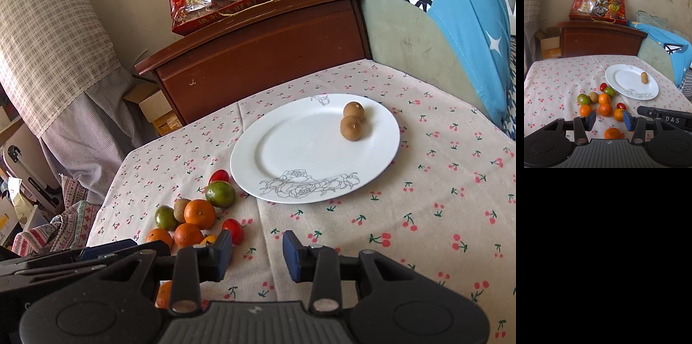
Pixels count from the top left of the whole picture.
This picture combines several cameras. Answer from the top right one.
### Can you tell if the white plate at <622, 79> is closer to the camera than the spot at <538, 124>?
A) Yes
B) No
B) No

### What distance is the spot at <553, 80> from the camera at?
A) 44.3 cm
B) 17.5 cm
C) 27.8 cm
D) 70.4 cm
C) 27.8 cm

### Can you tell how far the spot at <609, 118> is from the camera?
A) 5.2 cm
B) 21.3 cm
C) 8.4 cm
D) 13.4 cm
B) 21.3 cm

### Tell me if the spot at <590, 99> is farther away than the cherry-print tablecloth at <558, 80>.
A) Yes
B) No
B) No

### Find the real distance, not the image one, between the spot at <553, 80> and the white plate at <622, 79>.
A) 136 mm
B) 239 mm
B) 239 mm

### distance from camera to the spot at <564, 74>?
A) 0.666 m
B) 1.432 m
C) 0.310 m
C) 0.310 m

